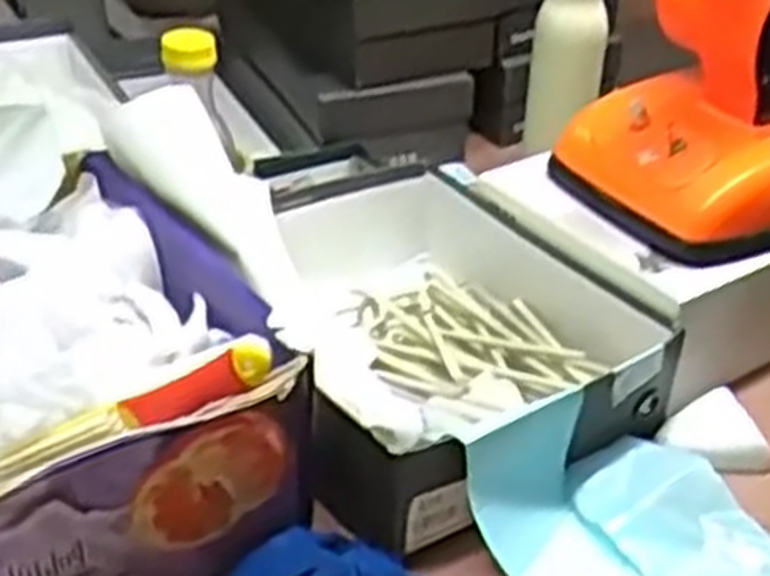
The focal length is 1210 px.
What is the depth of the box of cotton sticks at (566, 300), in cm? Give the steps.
Edges: (312, 400), (668, 397)
Real span: about 26.3 cm
Span in the image = sqrt((668 - 312)^2 + (400 - 397)^2) = 356 px
Depth = focal length * real span / span in the image = 1210 * 26.3 / 356 = 89.4 cm
